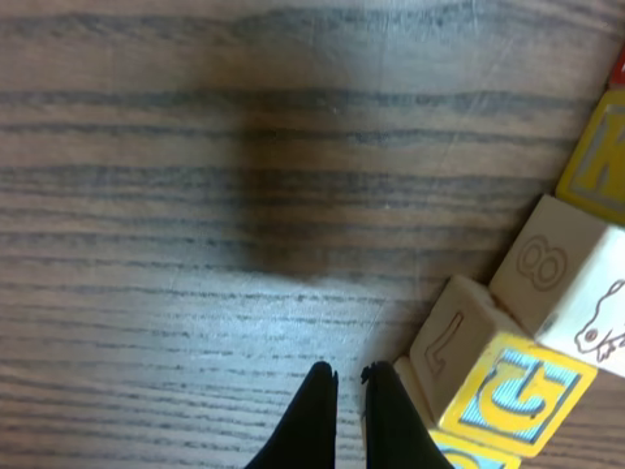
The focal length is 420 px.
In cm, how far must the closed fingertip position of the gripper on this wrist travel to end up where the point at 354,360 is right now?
3.1

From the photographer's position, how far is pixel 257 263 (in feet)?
0.378

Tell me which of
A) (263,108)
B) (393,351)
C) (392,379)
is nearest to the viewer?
(392,379)

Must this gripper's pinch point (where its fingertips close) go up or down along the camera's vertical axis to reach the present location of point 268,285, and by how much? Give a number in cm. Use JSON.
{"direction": "up", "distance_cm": 2.0}

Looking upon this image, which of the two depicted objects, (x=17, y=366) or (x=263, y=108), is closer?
(x=263, y=108)

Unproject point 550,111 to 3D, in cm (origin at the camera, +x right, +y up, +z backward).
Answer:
(6.0, 3.1, -10.2)

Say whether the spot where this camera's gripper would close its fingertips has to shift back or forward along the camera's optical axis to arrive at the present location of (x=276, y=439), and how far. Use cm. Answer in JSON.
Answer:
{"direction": "back", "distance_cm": 3.2}

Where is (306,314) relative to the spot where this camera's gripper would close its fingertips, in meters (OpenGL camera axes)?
(-0.009, 0.011, -0.025)

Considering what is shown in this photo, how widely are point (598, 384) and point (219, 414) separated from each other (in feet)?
0.400

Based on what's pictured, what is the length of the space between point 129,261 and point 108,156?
27 millimetres

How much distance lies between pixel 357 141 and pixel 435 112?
2.1cm

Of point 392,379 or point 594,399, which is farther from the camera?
point 594,399

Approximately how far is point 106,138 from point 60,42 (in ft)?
0.072

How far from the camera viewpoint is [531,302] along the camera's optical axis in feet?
0.316

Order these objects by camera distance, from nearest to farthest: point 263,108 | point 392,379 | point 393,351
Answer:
point 392,379, point 263,108, point 393,351

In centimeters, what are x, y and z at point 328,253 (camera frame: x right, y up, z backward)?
(0.5, -0.5, -11.4)

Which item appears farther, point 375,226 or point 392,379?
point 375,226

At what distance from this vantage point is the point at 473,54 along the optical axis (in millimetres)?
98

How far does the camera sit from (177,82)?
0.330 feet

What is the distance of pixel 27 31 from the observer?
0.097 metres

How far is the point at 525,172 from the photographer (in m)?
0.107

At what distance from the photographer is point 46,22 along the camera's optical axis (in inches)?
3.80

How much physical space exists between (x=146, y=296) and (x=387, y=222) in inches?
2.68

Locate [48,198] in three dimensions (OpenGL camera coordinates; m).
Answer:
(-0.065, 0.009, -0.109)

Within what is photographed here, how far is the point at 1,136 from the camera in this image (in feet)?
0.343

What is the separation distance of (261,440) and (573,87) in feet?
0.444

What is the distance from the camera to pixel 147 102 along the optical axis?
102 mm
